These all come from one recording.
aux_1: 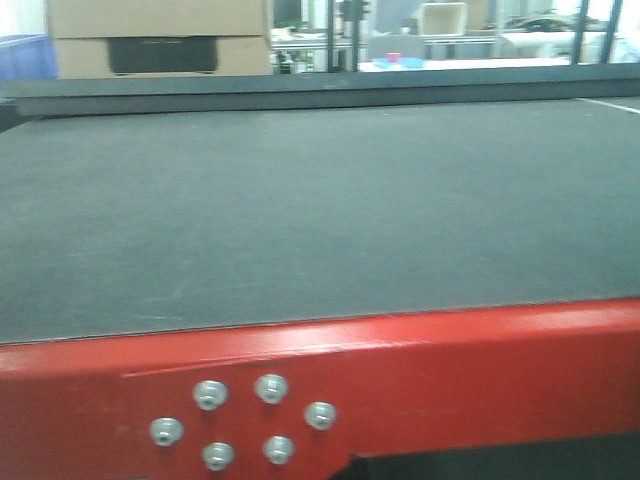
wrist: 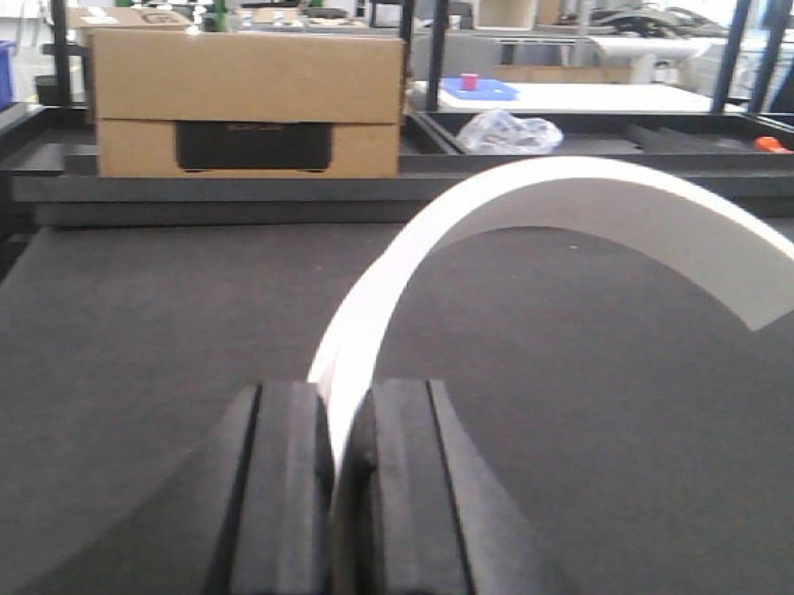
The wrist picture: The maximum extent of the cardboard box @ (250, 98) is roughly 456 millimeters.
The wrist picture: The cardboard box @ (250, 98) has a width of 212 millimeters.
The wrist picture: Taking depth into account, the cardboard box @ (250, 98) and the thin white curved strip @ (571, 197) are 912 millimeters apart.
